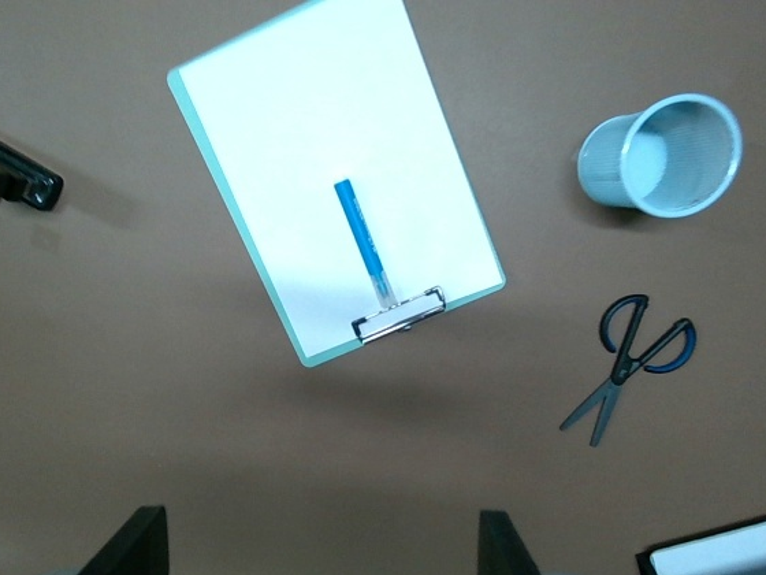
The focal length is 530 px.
Input: gap between jaw tips and the blue marker seen at 342,188? Answer in a sentence.
Output: The blue marker seen at 342,188 is located 38.6cm from the end effector's fingertips.
